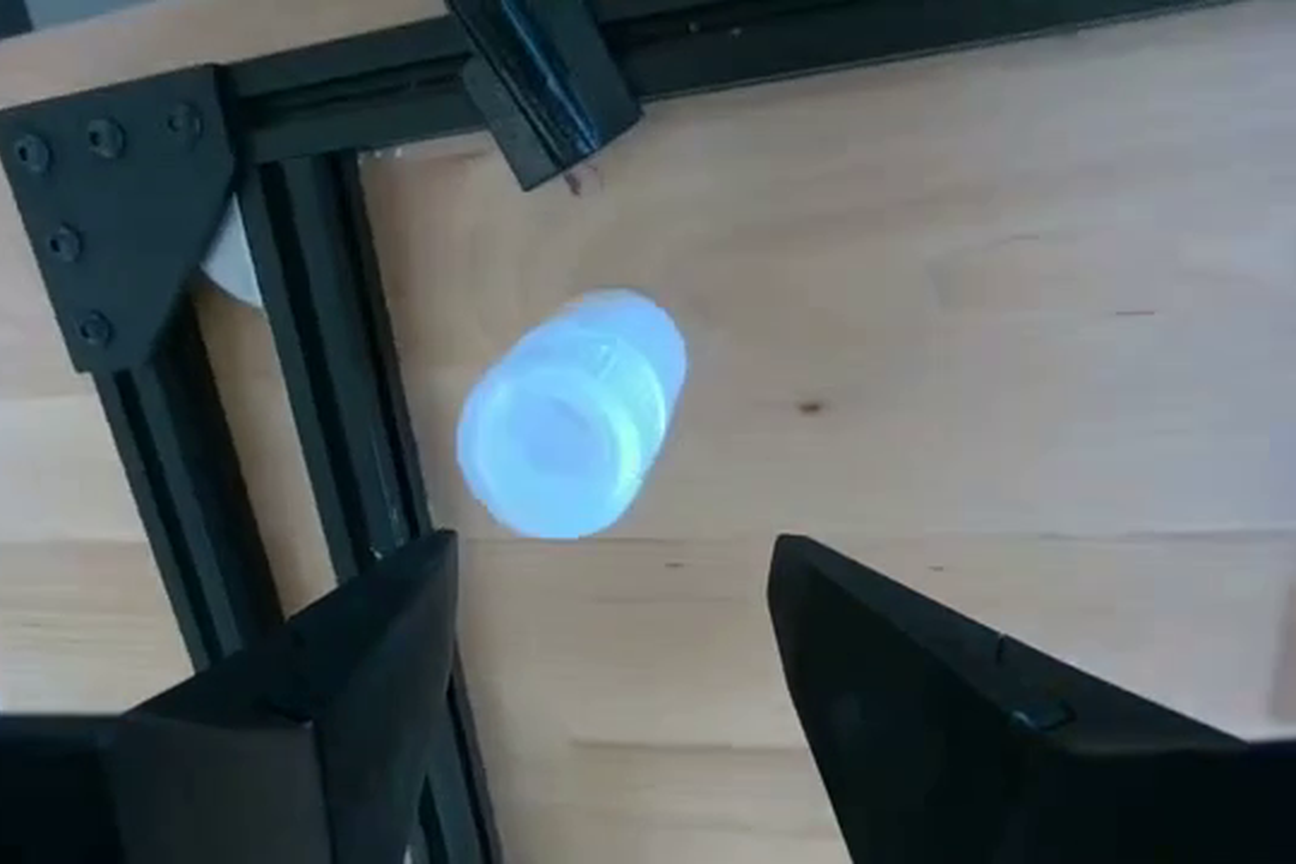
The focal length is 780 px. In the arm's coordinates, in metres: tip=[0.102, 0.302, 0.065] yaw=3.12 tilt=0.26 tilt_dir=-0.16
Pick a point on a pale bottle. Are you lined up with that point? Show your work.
Pale bottle: at (572, 442)
Going straight down, the gripper lands at: (677, 419)
Gap right in the picture ≈ -0.012 m
Gap up in the picture ≈ 0.011 m, ignoring height (the point only appears below the landing spot because of the viewpoint)
Picture right, in the arm's axes = (cos(yaw), sin(yaw)) = (cos(3.12), sin(3.12)) = (-1.000, 0.022)
Picture up, in the arm's axes = (-sin(yaw), cos(yaw)) = (-0.022, -1.000)
Move = gap right × picture right + gap up × picture up = -0.012 × (-1.000, 0.022) + 0.011 × (-0.022, -1.000) = (0.012, -0.011) m
New position = tip + move = (0.102, 0.302) + (0.012, -0.011) = (0.114, 0.291) m
Length of the move = √(0.012² + (-0.011)²) = 0.016 m
Lined up (within 0.02 m)? 0.016 < 0.02, so yes
